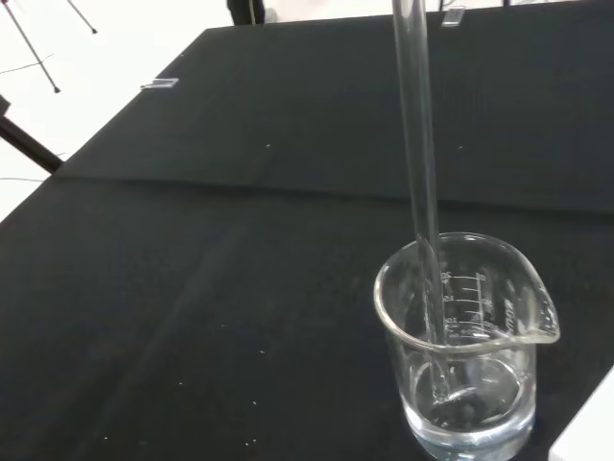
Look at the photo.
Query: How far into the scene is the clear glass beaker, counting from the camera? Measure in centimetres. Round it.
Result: 27
